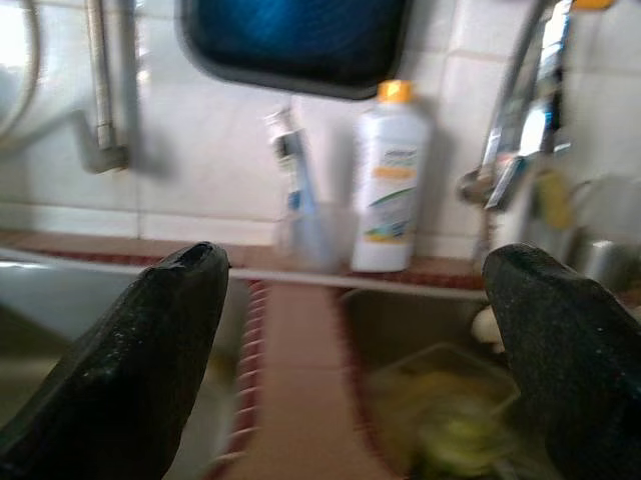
1. Camera-wise, point <123, 177> or the small spray bottle at <301, 200>, which is closer?
[a] point <123, 177>
[b] the small spray bottle at <301, 200>
b
2. Point <547, 334> or point <632, 158>: which one is nearer the camera?
[a] point <632, 158>
[b] point <547, 334>
b
3. i need the depth for point <261, 369>
[a] 11.8 inches
[b] 22.5 inches
[c] 42.8 inches
[d] 81.3 inches
a
4. Is the camera more than 8.2 inches away from point <187, 43>?
[a] No
[b] Yes
b
